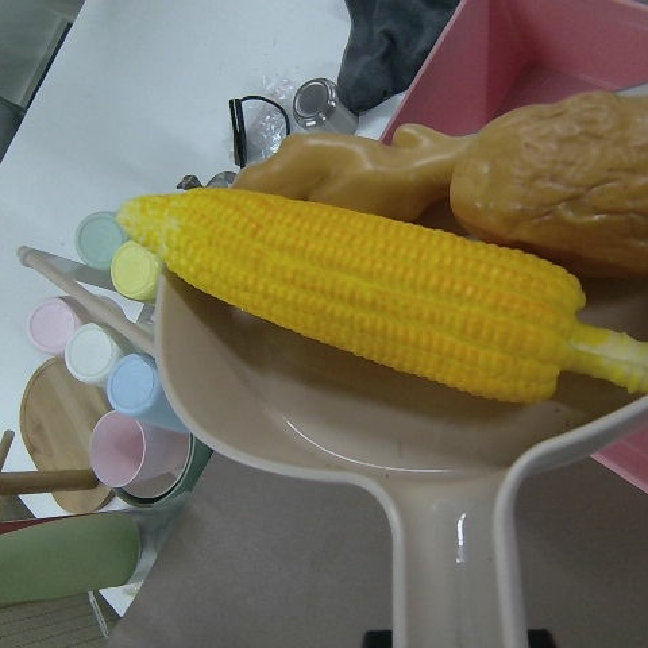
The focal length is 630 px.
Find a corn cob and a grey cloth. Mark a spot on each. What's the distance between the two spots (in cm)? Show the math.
Corn cob: pixel (443, 307), depth ~ 17.0 cm
Grey cloth: pixel (394, 33), depth ~ 66.3 cm
Offset across the image ~ 30.7 cm
Depth offset = 66.3 - 17.0 = 49.3 cm
Straight-line distance = sqrt(offset across the image**2 + depth offset**2) = sqrt(30.7**2 + 49.3**2) = 58.1 cm
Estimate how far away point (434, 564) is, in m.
0.141
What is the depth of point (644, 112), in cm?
17.4
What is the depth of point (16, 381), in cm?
84.1
